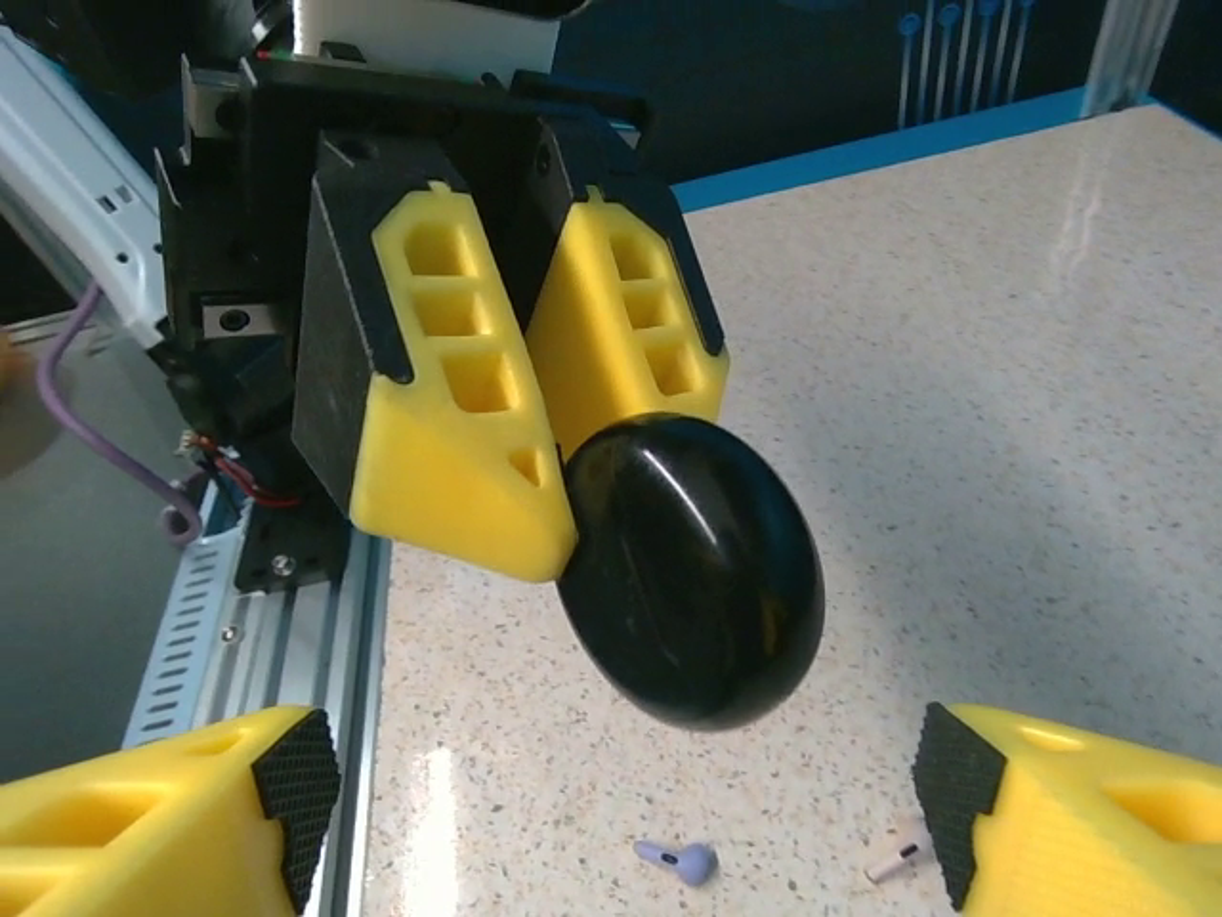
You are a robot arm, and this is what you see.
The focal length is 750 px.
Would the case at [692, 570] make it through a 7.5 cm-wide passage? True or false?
true

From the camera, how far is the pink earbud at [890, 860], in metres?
0.305 m

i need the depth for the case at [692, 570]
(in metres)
0.099 m

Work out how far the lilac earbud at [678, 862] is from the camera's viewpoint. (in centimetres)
31.4 cm

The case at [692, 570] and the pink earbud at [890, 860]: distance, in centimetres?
27.5 cm

